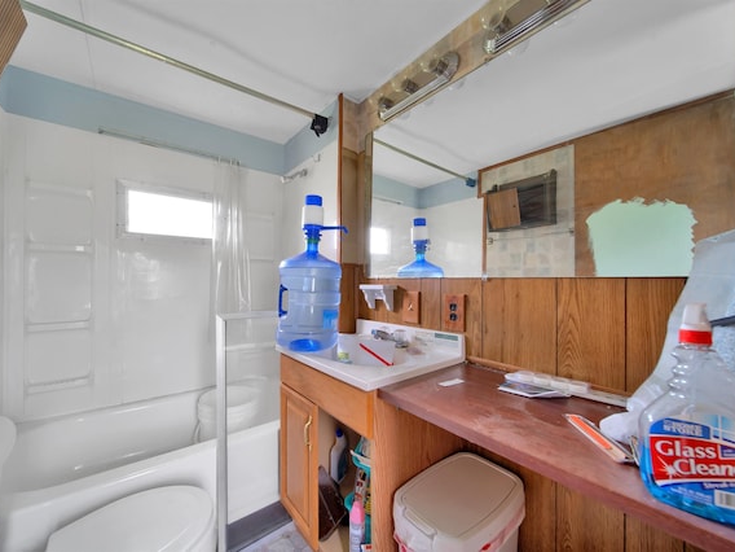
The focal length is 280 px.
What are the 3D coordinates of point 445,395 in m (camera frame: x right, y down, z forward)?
(0.22, 0.34, 0.81)

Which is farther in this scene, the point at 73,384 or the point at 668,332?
the point at 73,384

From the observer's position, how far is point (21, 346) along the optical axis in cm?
136

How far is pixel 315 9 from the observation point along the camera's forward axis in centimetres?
104

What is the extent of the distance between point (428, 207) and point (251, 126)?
1.46 metres

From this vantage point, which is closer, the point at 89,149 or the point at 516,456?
the point at 516,456

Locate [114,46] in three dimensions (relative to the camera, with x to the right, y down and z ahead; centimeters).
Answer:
(-118, -107, 124)

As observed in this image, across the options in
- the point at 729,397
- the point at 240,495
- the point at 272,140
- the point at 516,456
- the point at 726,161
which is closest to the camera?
the point at 729,397

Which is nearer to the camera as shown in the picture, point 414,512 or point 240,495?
point 414,512

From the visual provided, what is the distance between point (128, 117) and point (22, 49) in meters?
0.44

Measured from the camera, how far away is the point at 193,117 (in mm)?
1802

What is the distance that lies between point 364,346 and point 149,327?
151 cm

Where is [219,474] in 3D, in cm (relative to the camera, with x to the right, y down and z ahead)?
(-67, 89, 122)

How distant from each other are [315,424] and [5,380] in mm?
1661

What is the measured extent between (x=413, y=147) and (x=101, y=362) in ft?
6.95

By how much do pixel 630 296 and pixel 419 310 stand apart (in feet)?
2.30

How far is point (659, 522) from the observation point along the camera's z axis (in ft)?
1.37

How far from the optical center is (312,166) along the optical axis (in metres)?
1.81

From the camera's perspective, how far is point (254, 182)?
207cm

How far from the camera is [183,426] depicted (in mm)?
1772

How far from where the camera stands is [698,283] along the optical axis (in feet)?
2.02

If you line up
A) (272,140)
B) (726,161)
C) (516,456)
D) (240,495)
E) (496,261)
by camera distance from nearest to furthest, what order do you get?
(516,456), (726,161), (496,261), (240,495), (272,140)

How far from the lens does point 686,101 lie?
28.2 inches
